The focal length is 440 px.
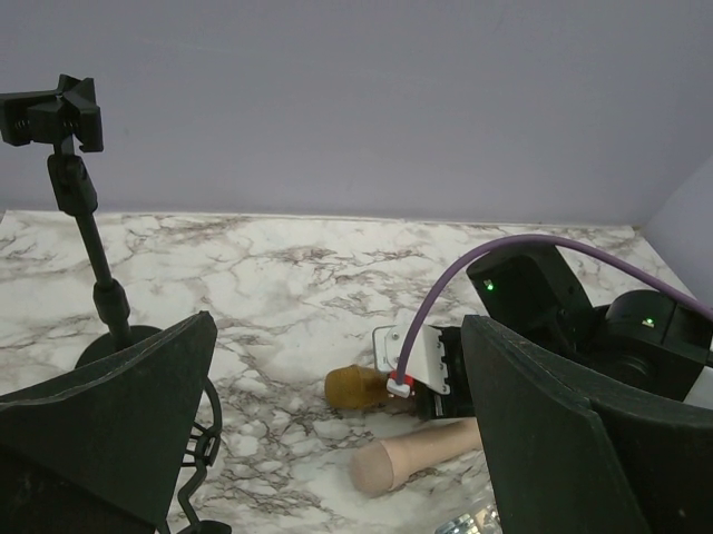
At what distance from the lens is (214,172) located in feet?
2.001

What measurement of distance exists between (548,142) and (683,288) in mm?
402

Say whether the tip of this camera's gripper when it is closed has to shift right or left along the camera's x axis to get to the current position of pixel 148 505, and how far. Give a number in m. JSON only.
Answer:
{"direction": "left", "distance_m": 0.042}

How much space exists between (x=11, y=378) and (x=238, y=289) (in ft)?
0.821

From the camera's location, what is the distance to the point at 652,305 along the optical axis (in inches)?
12.18

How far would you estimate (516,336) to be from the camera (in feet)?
0.392

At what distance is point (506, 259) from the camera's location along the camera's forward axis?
33.6 centimetres

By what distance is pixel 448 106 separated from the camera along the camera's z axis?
1.995 ft

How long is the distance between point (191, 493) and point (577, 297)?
30.3cm

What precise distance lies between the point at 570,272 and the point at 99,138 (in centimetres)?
34.4

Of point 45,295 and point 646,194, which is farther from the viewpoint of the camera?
point 646,194

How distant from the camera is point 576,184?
786 mm

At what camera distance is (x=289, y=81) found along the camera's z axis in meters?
0.535

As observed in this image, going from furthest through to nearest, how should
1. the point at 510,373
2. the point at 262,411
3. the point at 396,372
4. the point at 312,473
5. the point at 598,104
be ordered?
the point at 598,104 > the point at 262,411 > the point at 312,473 > the point at 396,372 > the point at 510,373

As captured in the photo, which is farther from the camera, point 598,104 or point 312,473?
point 598,104

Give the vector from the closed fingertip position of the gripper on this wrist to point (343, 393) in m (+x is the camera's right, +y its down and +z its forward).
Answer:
(-0.011, 0.111, 0.319)

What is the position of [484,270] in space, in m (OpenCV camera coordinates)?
(0.100, -0.001, 0.349)

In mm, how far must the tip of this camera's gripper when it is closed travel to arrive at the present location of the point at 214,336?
44

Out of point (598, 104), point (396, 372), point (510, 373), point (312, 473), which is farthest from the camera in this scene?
point (598, 104)

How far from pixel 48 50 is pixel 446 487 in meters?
0.624

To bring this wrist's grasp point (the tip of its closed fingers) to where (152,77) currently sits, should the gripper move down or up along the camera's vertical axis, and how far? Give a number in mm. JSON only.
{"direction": "up", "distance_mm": 243}

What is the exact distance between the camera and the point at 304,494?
0.426 m

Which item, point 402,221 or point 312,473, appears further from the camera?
point 402,221

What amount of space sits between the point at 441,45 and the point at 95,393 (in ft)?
1.875

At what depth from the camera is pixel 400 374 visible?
35.4 cm

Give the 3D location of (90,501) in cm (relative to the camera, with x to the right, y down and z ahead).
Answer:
(-4.9, 4.1, 7.8)

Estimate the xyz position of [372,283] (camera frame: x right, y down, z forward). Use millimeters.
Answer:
(19, 16, 633)
